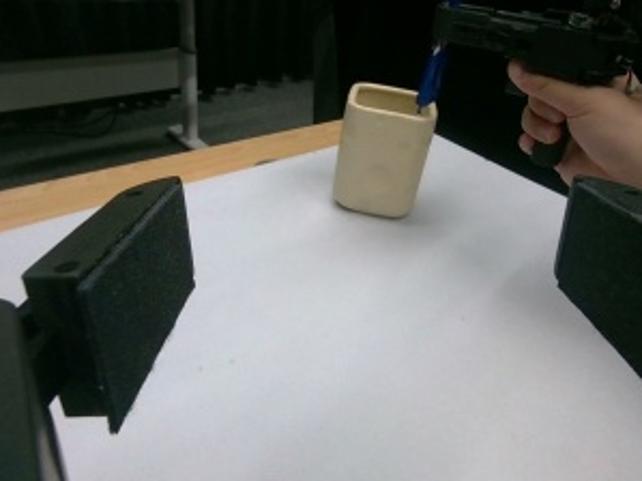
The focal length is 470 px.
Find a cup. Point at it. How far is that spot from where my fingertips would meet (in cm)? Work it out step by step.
Where the fingertips would meet: pixel (361, 203), depth ~ 10.8 cm
Cup: pixel (387, 129), depth ~ 40.6 cm
Forward = object depth - fingertip depth = 40.6 - 10.8 = 29.8 cm
Right of the fingertips ~ 3.5 cm
Down from the fingertips ~ -7.7 cm
Distance = sqrt(forward**2 + right**2 + down**2) = sqrt(29.8**2 + 3.5**2 + (-7.7)**2) = 31.0 cm
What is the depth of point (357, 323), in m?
0.34
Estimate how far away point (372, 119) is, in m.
0.40
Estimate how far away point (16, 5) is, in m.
1.66
